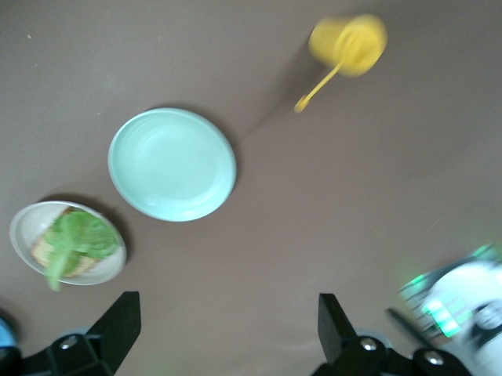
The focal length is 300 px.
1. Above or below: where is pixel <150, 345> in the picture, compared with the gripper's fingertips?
Below.
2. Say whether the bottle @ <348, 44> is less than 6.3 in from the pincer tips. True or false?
False.
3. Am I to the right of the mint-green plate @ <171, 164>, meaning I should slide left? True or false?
True.
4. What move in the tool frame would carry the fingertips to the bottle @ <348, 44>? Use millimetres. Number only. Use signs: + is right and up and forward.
(105, 185, 151)
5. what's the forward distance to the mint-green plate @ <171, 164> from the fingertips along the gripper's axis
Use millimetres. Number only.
355
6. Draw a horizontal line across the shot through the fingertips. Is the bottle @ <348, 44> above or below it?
Above.
